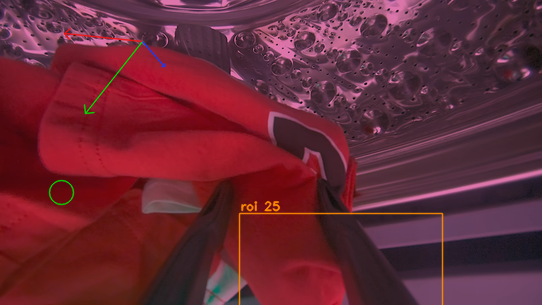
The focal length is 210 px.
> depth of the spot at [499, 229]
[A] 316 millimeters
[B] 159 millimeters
B
